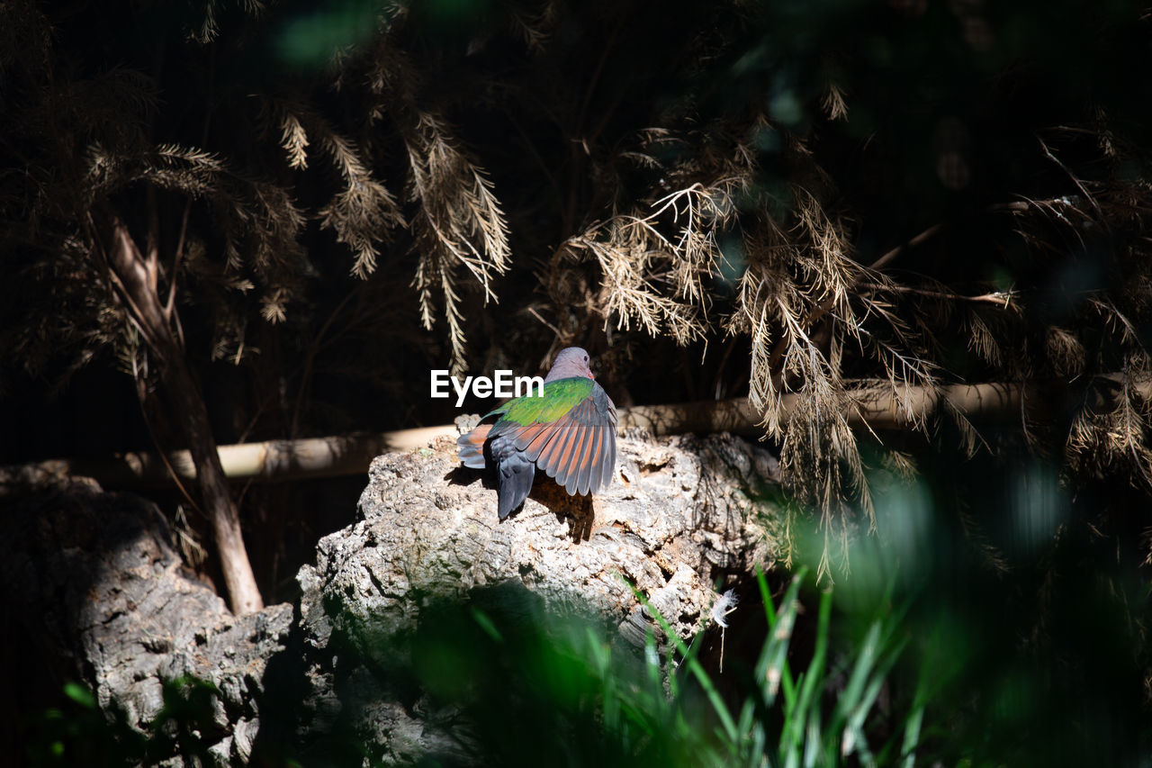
Estimate the real-world distance between the weathered rock at pixel <544, 540> and the point at <220, 465>. (in metres) Round it. Format: JSON
=> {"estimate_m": 0.7}
Do you think the point at <220, 465> or the point at <1125, 315> is closer to the camera? Format: JSON
=> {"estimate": "point at <1125, 315>"}
The perching bird at pixel <548, 435> — depth (metres)? Round it. Format: JSON
=> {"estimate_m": 1.2}
What is the distance between the camera and the weathered rock at pixel <544, 540> (metres)? Round it. Format: JSON
=> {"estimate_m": 1.2}
please estimate depth for the point at <1146, 260>
(in metres) Round it. Format: JSON
=> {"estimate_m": 1.3}
